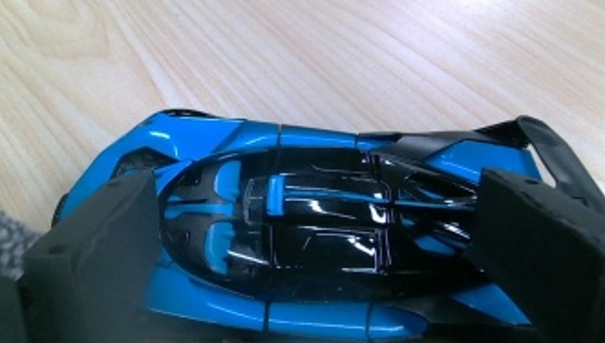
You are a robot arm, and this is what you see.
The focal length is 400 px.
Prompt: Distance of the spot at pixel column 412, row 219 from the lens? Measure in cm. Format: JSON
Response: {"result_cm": 10.1}

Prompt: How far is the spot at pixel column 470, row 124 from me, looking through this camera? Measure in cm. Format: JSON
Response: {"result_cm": 16.5}

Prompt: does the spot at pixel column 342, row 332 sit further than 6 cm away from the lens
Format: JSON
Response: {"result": true}

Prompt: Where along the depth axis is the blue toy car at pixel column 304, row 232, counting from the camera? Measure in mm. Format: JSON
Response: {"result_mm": 97}

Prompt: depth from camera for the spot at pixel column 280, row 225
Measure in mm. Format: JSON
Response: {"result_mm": 98}

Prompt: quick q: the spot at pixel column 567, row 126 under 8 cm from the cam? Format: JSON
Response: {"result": false}

